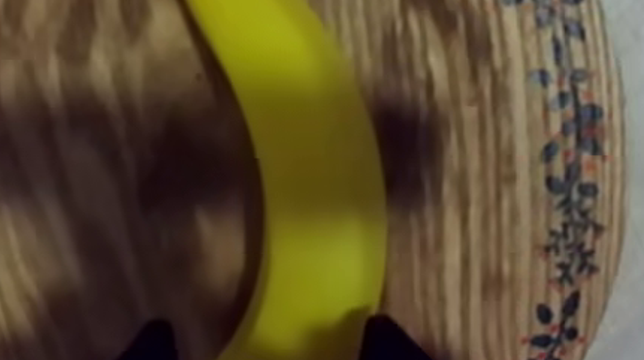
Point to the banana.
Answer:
(299, 171)

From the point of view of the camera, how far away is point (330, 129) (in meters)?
0.13

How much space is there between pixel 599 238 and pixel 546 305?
0.03 meters

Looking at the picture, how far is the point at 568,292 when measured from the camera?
0.19m

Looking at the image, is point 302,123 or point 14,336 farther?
point 14,336

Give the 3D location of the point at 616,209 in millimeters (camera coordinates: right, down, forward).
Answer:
(103, 11, 183)

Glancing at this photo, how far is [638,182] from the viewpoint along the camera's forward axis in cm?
19.2

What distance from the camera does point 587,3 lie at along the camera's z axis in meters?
0.18

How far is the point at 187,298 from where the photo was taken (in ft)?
0.59

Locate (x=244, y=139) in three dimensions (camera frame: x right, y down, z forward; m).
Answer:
(-0.024, -0.012, 0.176)

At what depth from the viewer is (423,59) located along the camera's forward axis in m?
0.18

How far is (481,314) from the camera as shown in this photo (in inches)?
7.29

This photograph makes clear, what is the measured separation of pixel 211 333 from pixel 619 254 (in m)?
0.14

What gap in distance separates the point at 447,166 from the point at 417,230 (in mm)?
22

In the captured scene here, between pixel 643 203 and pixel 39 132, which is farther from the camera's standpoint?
pixel 643 203

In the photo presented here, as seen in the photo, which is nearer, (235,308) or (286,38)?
(286,38)

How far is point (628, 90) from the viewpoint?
0.19 metres

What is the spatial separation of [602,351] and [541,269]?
0.05 meters
